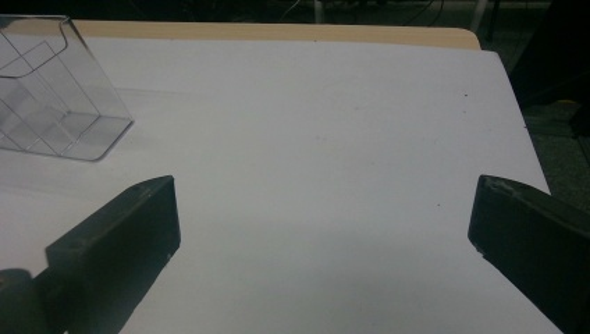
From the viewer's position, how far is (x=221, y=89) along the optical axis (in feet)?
1.040

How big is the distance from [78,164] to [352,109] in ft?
0.815

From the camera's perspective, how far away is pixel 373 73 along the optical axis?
31.0 cm

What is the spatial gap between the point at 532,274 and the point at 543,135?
4.352ft

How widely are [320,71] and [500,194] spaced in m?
0.263

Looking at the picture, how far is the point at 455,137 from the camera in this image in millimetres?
243

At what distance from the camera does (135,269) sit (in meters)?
0.066

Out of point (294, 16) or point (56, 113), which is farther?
point (294, 16)

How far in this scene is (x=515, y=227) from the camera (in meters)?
0.079

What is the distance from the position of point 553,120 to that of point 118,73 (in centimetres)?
140.5

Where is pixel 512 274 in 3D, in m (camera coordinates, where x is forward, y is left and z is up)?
(0.081, -0.059, -0.029)

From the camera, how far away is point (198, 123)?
285 mm

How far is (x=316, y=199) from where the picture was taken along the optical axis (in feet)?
0.708

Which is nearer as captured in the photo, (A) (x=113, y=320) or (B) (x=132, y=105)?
(A) (x=113, y=320)

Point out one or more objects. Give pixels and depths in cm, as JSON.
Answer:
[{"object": "box", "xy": [56, 98], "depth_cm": 25.1}]

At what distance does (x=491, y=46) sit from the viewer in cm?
143.3

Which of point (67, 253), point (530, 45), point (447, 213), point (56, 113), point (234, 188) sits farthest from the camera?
point (530, 45)

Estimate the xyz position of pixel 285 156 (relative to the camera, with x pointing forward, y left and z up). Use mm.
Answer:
(246, 7, 8)
